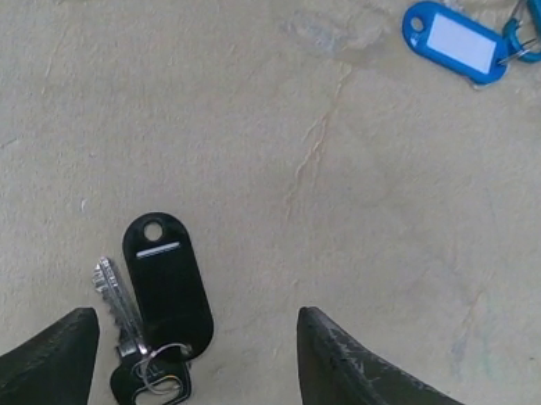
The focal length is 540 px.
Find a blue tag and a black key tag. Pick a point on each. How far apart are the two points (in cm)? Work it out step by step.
Blue tag: pixel (439, 33), depth ≈ 21.0 cm
Black key tag: pixel (158, 253), depth ≈ 17.4 cm
Gap in the image plane ≈ 13.5 cm
Depth gap = 21.0 - 17.4 = 3.6 cm
Straight-line distance = √(gap in the image plane² + depth gap²) = √(13.5² + 3.6²) = 14.0 cm
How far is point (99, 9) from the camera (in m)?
0.175
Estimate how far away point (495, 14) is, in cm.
22.3
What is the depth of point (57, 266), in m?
0.168
